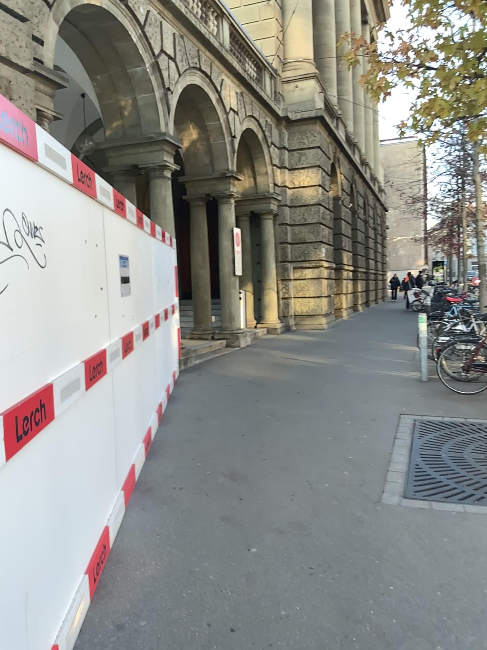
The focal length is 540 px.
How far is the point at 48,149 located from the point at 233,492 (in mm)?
2616

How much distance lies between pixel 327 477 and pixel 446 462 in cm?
104

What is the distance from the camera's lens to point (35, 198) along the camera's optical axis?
6.49 ft

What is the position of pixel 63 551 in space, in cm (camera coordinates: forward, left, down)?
(223, 74, 96)

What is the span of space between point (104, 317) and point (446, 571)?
229 cm

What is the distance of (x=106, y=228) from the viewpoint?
333 centimetres

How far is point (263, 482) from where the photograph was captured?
3969mm

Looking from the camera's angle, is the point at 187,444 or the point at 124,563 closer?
the point at 124,563

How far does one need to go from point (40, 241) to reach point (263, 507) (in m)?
2.34

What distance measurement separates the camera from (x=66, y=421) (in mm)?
2268

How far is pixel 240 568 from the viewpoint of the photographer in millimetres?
2828

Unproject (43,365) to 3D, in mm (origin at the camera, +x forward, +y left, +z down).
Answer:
(2023, 745, 178)

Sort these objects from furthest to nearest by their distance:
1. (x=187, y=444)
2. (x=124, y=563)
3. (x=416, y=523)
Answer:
1. (x=187, y=444)
2. (x=416, y=523)
3. (x=124, y=563)

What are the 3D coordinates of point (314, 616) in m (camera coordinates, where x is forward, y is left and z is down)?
(2.42, -0.32, 1.34)

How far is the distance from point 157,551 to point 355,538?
3.72 feet

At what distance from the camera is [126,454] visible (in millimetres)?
3988

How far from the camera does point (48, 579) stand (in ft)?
6.67

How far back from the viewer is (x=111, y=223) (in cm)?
349

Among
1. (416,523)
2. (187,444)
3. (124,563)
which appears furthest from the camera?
(187,444)

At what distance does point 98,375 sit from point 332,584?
1608mm

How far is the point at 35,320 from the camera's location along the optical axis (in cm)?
196

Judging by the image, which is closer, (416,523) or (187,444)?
(416,523)
